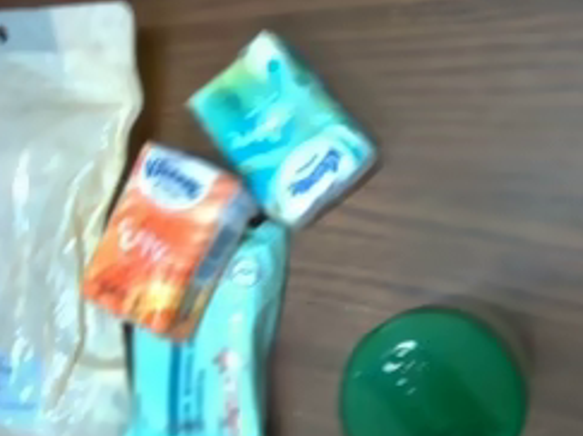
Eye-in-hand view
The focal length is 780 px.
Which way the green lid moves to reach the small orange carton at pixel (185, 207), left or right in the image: left.
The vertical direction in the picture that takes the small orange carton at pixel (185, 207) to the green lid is down.
